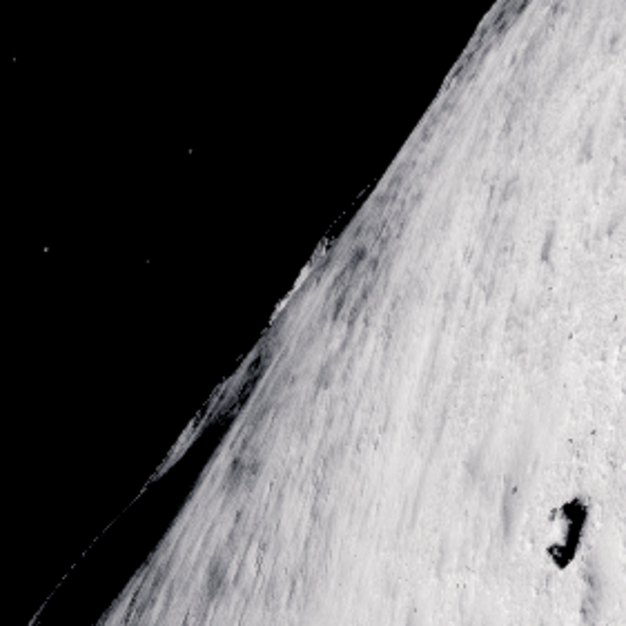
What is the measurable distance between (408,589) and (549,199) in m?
5.86

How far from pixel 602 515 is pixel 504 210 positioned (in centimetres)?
996

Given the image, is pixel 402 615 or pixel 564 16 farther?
pixel 564 16

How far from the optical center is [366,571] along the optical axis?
13.0 metres

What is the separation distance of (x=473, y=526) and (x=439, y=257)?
13755 mm

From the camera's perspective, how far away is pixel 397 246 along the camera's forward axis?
116 ft

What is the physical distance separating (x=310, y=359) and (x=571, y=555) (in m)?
40.3

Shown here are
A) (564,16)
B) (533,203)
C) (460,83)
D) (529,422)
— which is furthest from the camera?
(460,83)

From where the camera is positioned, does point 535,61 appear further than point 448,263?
Yes

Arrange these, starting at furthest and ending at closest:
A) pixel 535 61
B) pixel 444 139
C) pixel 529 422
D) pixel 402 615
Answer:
1. pixel 444 139
2. pixel 535 61
3. pixel 402 615
4. pixel 529 422

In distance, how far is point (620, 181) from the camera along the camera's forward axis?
26.8 feet

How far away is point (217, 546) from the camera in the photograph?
39418mm

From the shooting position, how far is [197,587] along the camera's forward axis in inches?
1512

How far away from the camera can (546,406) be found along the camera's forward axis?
24.7ft

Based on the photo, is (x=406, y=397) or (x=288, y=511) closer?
(x=406, y=397)

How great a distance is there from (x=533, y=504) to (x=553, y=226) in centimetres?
461

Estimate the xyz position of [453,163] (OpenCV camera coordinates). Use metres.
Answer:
(5.27, -5.68, 30.76)

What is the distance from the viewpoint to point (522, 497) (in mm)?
7107

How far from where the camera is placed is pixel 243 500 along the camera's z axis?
39559mm

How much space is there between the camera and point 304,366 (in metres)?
47.1

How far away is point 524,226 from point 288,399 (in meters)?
33.9

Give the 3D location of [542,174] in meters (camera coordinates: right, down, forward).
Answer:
(3.48, -2.06, 12.42)

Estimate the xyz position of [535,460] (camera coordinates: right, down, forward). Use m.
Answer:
(2.09, 1.46, 7.18)
